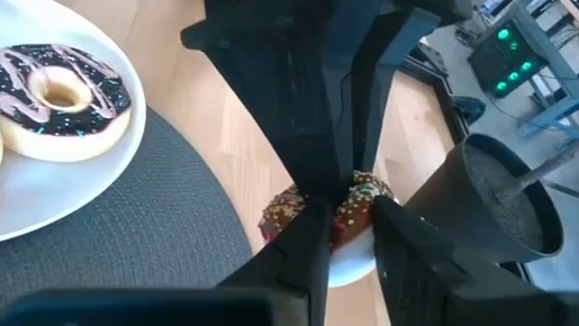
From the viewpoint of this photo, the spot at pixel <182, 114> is 30.3 centimeters away.
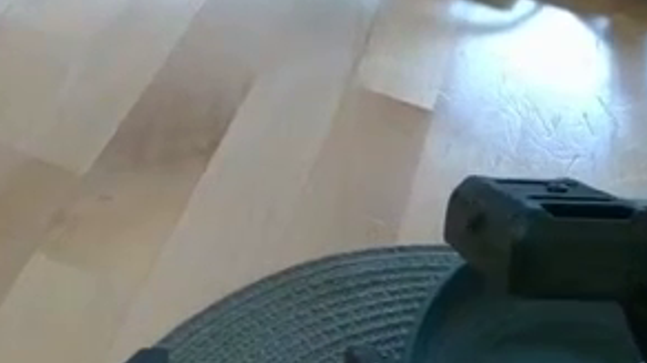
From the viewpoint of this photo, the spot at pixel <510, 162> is 38.8 centimeters away.
